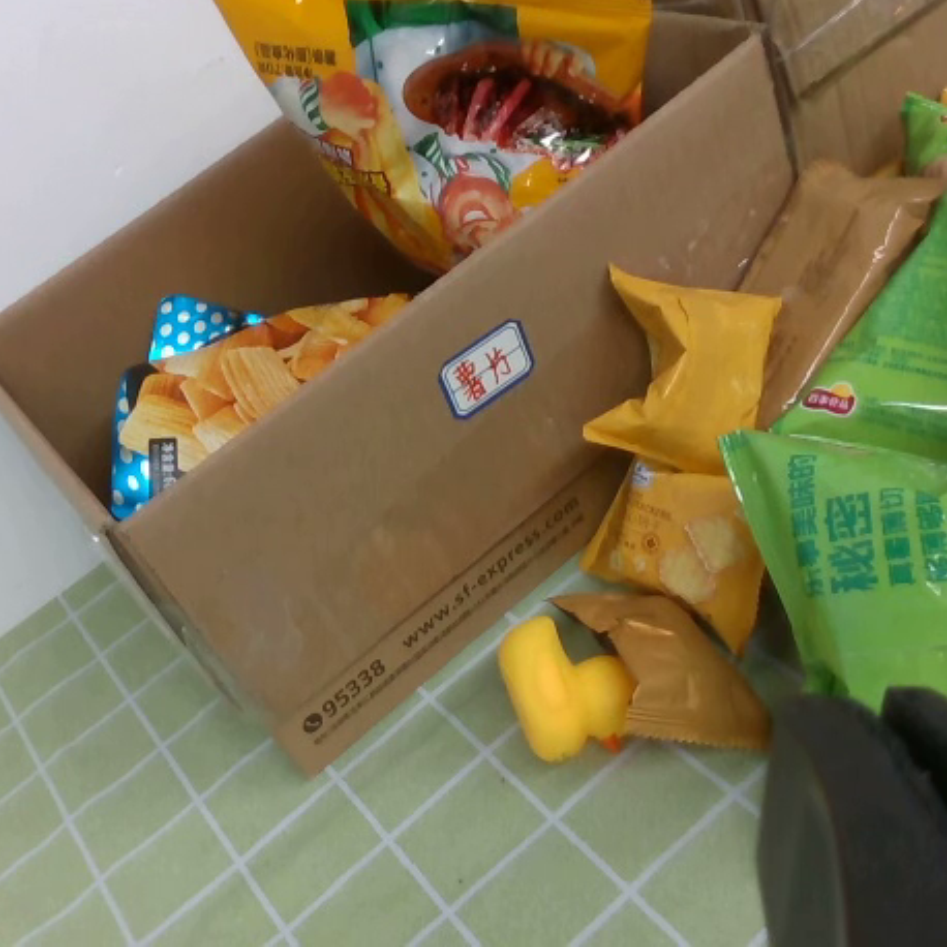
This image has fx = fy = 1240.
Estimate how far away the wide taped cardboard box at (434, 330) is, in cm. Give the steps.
Actual size ≈ 30.0 cm
Endpoints: (124, 566), (770, 77)
Apparent size = sqrt((770 - 124)^2 + (566 - 77)^2) = 810 px
Depth = focal length * actual size / apparent size = 1240 * 30.0 / 810 = 45.9 cm
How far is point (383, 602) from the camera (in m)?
0.47
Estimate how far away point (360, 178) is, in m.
0.50
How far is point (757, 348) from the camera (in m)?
0.46
